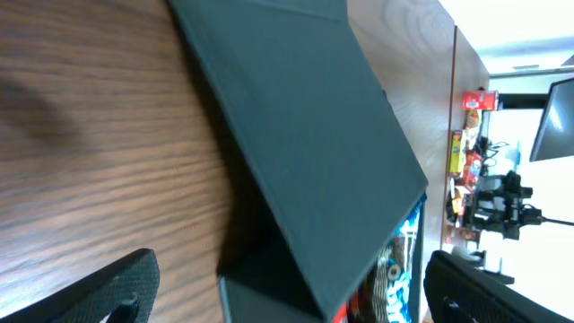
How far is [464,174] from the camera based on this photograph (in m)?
1.035

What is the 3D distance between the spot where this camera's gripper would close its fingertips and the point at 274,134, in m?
0.077

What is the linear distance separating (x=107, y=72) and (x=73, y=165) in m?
0.042

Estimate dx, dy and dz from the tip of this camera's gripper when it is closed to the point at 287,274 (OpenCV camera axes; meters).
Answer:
(0.000, 0.035, 0.081)

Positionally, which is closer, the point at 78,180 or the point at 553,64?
the point at 78,180

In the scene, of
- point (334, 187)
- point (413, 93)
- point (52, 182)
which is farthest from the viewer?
point (413, 93)

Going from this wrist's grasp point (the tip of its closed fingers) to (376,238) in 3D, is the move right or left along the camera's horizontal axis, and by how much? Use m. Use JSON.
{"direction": "right", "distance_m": 0.057}

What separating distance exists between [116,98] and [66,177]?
0.039 m

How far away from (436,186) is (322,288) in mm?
769

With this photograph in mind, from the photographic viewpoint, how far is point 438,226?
0.895m

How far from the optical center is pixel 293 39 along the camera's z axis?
0.649 feet

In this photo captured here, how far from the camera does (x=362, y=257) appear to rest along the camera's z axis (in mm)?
172

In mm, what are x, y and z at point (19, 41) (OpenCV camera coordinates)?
(-96, -42, 102)

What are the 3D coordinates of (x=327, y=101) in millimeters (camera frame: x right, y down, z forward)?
(27, -41, 202)

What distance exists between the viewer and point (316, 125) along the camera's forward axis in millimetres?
183

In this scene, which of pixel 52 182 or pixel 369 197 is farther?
pixel 369 197

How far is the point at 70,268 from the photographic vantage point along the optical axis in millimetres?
121

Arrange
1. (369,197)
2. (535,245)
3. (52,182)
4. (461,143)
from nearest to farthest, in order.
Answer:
1. (52,182)
2. (369,197)
3. (461,143)
4. (535,245)

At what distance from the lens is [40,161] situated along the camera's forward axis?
11.0 cm

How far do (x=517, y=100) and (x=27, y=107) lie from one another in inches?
73.32

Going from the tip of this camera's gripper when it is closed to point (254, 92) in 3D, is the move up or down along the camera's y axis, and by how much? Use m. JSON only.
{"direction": "up", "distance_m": 0.070}

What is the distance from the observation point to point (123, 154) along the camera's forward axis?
0.440 ft

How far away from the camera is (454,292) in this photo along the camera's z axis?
0.077 m

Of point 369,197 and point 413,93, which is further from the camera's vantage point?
point 413,93

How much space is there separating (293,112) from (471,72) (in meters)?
1.344

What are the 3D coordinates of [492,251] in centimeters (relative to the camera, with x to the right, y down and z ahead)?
(96.0, 42.5, 136.0)

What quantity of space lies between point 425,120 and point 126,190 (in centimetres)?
61.7
